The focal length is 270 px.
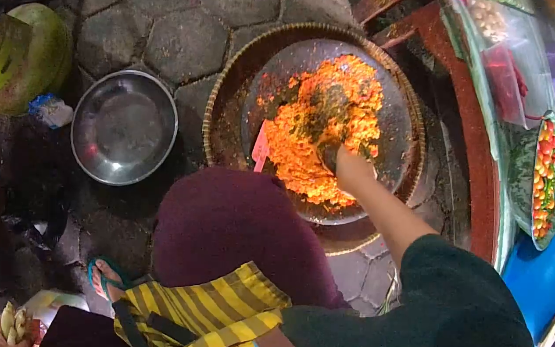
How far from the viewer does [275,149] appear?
0.557 m

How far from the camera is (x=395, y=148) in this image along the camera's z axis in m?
0.612

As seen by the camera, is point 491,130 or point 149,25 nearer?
point 491,130

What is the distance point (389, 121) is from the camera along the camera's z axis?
0.609 m

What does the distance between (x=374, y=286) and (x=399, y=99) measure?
0.544 metres

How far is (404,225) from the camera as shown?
14.62 inches

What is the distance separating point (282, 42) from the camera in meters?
0.602

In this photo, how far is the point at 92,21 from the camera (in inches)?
19.22

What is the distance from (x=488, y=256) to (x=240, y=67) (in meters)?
0.713

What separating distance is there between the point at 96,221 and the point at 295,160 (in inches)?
19.30

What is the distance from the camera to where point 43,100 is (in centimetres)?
38.2

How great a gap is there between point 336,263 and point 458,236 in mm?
513

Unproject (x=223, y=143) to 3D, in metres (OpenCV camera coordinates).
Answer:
(-0.116, -0.065, 0.574)

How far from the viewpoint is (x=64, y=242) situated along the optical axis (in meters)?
0.517

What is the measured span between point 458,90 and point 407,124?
6.78 inches

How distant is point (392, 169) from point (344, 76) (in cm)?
24.8

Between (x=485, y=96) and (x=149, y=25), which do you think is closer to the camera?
(x=485, y=96)

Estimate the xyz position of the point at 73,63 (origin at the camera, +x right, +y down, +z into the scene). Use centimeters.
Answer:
(-49.7, -29.5, 49.0)

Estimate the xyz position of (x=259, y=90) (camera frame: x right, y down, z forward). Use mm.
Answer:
(-33, -165, 519)

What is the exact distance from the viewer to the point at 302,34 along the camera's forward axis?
60.2 centimetres
